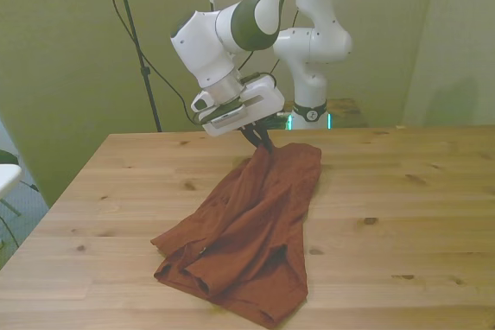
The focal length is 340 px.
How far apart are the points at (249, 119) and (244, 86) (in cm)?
7.4
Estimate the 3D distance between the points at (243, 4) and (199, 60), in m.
0.132
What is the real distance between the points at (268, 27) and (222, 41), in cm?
11.0
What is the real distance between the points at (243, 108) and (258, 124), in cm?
5.7
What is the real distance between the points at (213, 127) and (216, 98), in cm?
10.1
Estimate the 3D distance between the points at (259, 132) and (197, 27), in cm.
26.5
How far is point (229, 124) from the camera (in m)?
0.780
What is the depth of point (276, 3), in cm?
65.8
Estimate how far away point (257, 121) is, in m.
0.768
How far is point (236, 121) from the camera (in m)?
0.770
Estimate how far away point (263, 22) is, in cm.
62.7
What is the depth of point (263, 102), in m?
0.725
